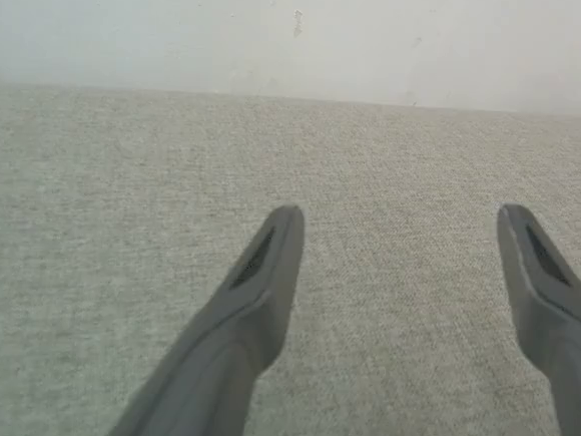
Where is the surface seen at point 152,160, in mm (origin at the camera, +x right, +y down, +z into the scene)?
(-49, -22, 197)

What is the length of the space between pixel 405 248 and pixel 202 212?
6.6 centimetres

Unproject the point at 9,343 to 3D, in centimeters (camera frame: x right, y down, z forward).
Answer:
(-6.2, 2.7, 13.2)

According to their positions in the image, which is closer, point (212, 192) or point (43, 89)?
point (212, 192)

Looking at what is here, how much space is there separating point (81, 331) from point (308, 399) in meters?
0.056

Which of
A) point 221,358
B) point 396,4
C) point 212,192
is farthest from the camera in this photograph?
point 396,4

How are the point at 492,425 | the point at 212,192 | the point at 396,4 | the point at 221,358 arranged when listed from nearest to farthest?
the point at 221,358 < the point at 492,425 < the point at 212,192 < the point at 396,4

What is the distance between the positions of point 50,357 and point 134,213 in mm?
53

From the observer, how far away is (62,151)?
0.198 meters

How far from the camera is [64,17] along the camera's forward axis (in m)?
0.368

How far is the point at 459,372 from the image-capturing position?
4.94 inches

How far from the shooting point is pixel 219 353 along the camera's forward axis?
74mm

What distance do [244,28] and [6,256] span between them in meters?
0.281

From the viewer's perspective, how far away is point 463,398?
120 millimetres

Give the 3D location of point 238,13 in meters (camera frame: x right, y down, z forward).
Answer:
(-0.040, -0.154, 0.376)

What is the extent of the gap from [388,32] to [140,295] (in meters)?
0.331

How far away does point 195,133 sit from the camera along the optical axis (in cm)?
21.6

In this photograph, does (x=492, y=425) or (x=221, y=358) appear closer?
(x=221, y=358)

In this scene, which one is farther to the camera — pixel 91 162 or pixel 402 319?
pixel 91 162

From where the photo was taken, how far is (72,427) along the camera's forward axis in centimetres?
11.7

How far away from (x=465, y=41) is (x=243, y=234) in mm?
342

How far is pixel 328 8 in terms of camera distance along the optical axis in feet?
1.242

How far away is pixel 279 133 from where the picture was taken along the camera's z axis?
220mm
